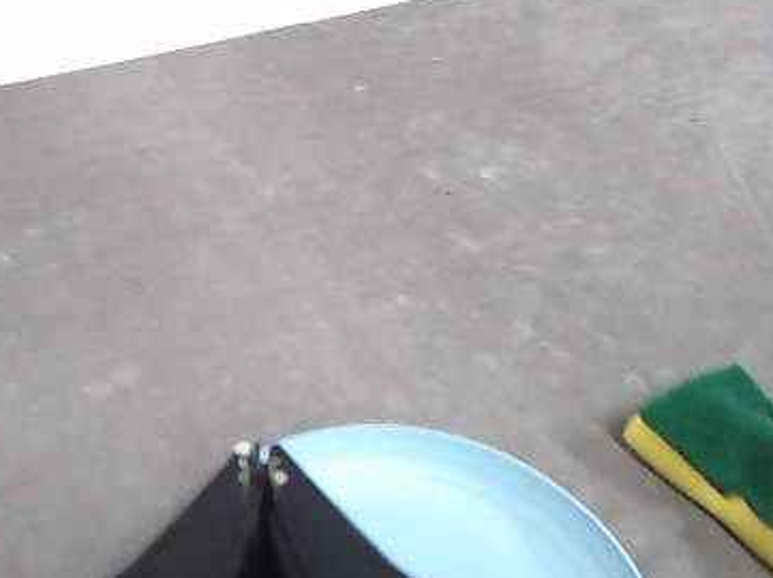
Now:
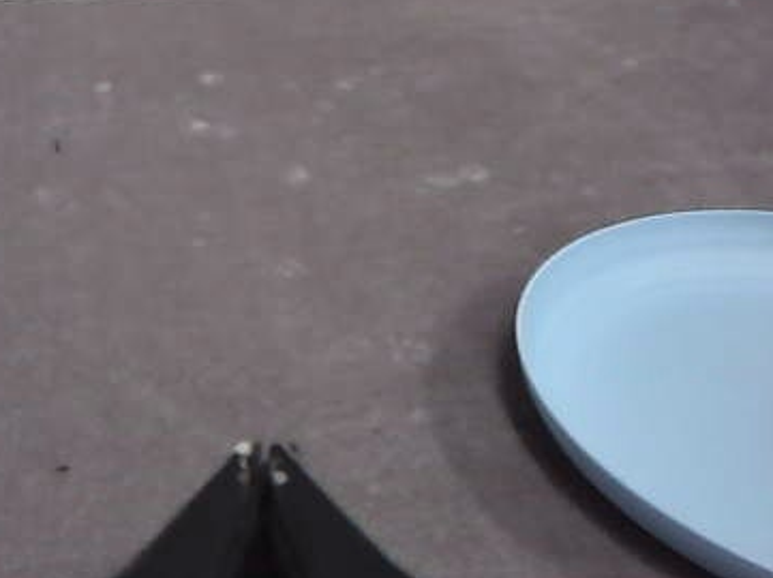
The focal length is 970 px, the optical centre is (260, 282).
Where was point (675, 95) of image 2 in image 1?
[303, 232]
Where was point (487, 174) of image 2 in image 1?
[136, 371]
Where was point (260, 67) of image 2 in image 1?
out of view
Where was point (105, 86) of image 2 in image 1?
out of view
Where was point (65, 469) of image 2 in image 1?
out of view
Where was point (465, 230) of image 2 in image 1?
[115, 456]
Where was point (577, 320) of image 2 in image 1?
hidden
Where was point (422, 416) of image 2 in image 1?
out of view
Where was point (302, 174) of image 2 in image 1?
out of view
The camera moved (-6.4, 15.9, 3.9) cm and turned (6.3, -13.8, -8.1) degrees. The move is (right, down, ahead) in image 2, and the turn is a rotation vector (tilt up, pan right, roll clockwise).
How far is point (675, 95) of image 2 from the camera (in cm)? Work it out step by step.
In image 1: (303, 232)
Lens distortion: small
Without the rotation = (303, 232) rotated by (-6.3, 13.8, 8.1) degrees = (543, 363)
Shift in y = 363 − 95 = 268 px
Pixels from centre = 363 − 282 = 81 px
Depth = (focal length × move down − pixels from centre × move ahead) / shift = (970 × 15.9 − 81 × 3.9) / 268 = (15423 − 315.9) / 268 = 15107.1 / 268 = 56.4 cm
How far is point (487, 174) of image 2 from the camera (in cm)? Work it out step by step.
In image 1: (136, 371)
Lens distortion: small
Without the rotation = (136, 371) rotated by (-6.3, 13.8, 8.1) degrees = (351, 478)
Shift in y = 478 − 174 = 304 px
Pixels from centre = 478 − 282 = 196 px
Depth = (focal length × move down − pixels from centre × move ahead) / shift = (970 × 15.9 − 196 × 3.9) / 304 = (15423 − 764.4) / 304 = 14658.6 / 304 = 48.2 cm
